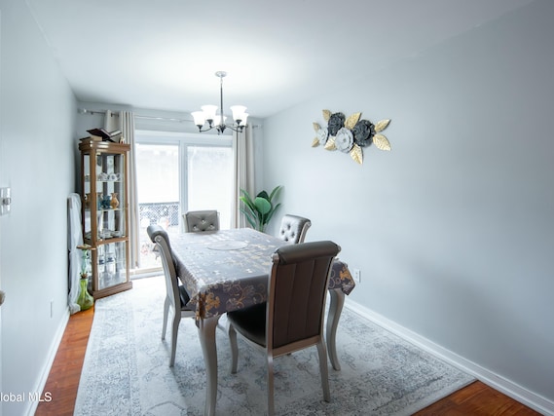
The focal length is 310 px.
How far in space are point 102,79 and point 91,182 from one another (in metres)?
1.11

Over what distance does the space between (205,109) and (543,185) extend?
245cm

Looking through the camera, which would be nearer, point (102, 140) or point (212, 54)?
point (212, 54)

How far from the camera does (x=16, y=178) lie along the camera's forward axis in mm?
1582

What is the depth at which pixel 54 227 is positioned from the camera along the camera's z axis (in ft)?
8.19

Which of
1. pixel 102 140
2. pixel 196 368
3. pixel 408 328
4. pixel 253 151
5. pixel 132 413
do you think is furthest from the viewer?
pixel 253 151

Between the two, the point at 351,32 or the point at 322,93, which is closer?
the point at 351,32

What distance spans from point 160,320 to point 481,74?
3.29 metres

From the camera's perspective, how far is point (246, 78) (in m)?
3.10

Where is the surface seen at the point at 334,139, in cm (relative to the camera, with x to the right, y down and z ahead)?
(62, -75, 343)

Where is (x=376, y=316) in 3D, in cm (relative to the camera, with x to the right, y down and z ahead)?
(96, 104, 305)

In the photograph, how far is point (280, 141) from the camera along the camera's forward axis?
180 inches

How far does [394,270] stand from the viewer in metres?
2.83

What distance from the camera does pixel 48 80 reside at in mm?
2295

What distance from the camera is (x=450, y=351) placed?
2.39 meters

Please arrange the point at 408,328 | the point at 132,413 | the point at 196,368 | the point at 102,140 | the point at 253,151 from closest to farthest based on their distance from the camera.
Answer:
the point at 132,413
the point at 196,368
the point at 408,328
the point at 102,140
the point at 253,151

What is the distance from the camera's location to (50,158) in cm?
237

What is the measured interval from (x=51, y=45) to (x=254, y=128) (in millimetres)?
3015

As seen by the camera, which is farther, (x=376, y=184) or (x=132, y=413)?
(x=376, y=184)

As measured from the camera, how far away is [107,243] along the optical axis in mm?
3533

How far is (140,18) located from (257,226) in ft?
10.7

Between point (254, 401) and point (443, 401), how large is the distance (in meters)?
1.16

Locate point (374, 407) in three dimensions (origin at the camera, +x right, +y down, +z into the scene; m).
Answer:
(0.57, 1.18, 1.85)
